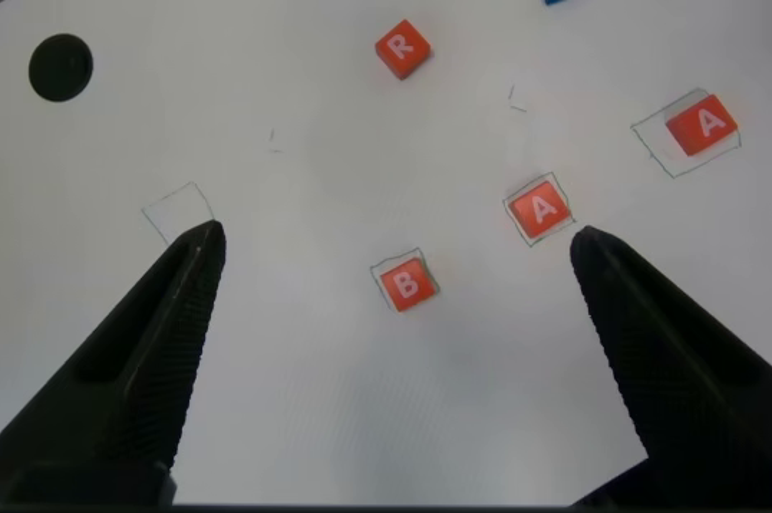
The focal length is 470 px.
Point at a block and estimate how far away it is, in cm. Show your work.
Position in the image: (403, 49)
Opposite edges: (387, 65), (419, 33)
Apparent size = √((419 - 387)² + (65 - 33)²) = 45 px
Actual size ≈ 3.3 cm
Depth = focal length × actual size / apparent size = 470 × 3.3 / 45 = 34.5 cm
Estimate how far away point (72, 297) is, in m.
0.374
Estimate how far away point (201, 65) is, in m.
0.374
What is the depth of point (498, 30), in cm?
34.9
